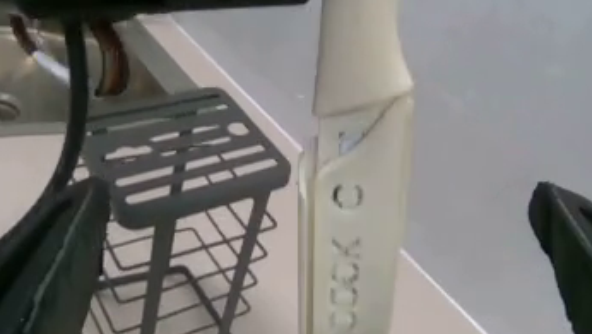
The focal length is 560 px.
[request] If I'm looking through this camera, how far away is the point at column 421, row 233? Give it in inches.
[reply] approximately 28.0 inches
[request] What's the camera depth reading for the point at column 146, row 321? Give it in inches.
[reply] approximately 16.0 inches
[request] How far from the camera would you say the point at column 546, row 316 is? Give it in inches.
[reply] approximately 23.4 inches
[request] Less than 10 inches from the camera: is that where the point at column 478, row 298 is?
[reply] no
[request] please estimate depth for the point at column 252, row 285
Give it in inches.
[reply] approximately 25.0 inches
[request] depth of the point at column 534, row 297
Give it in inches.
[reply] approximately 23.8 inches
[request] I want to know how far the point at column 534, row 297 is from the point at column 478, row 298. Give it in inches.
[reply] approximately 2.7 inches
